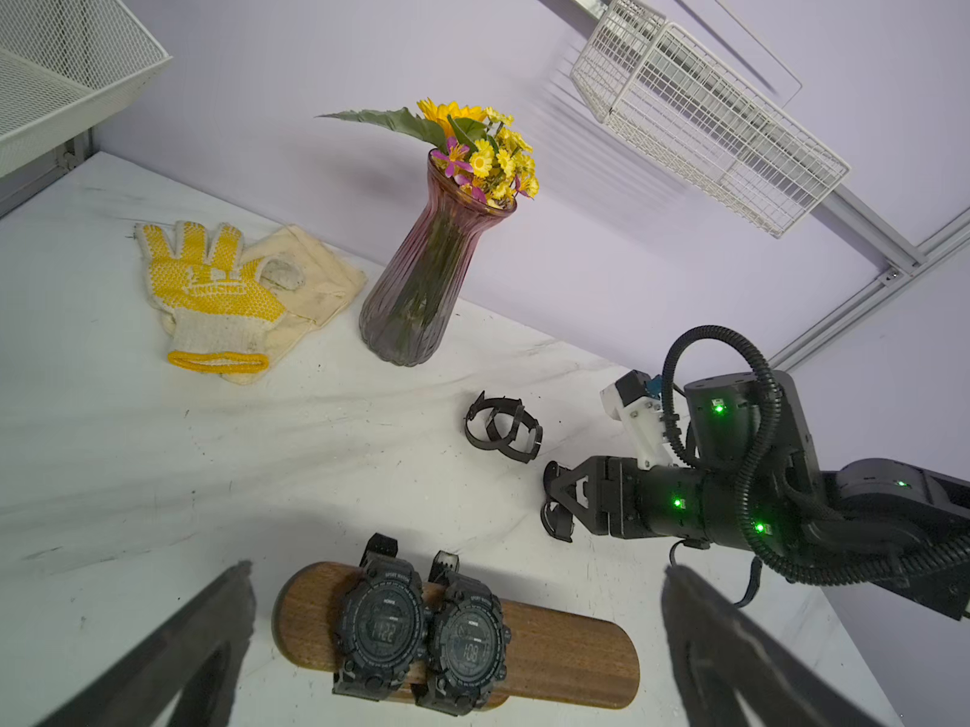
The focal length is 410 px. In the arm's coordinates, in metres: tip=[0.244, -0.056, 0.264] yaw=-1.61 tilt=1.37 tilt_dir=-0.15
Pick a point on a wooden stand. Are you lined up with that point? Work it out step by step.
Wooden stand: at (575, 655)
Going straight down, the gripper lands: below the picture
Error right in the picture ≈ 0.177 m
Error up in the picture ≈ 0.051 m
Picture right, in the arm's axes = (cos(yaw), sin(yaw)) = (cos(-1.61), sin(-1.61)) = (-0.039, -0.999)
Picture up, in the arm's axes = (-sin(yaw), cos(yaw)) = (0.999, -0.039)
Move = error right × picture right + error up × picture up = 0.177 × (-0.039, -0.999) + 0.051 × (0.999, -0.039) = (0.044, -0.179) m
New position = tip + move = (0.244, -0.056) + (0.044, -0.179) = (0.288, -0.235) m
Length of the move = √(0.044² + (-0.179)²) = 0.184 m
Lined up (within 0.02 m)? 0.184 ≥ 0.02, so no
